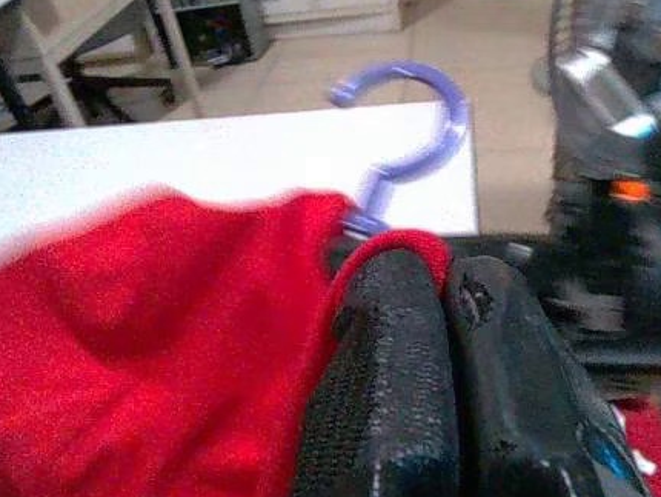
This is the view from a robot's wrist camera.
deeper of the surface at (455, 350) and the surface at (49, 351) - the surface at (49, 351)
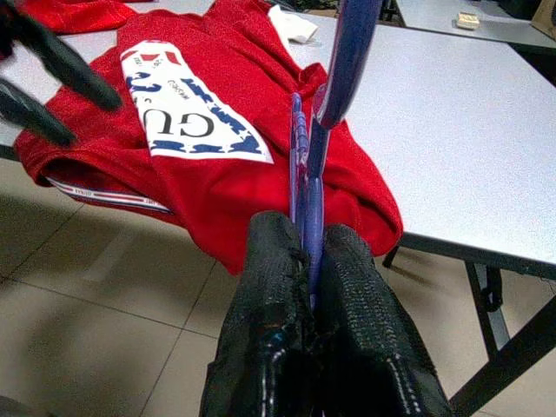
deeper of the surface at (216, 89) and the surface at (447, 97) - the surface at (447, 97)
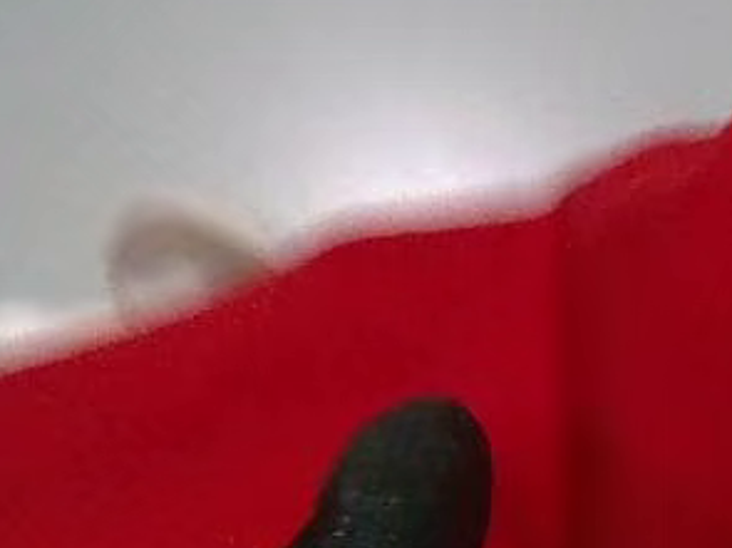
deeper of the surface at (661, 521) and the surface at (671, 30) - the surface at (671, 30)
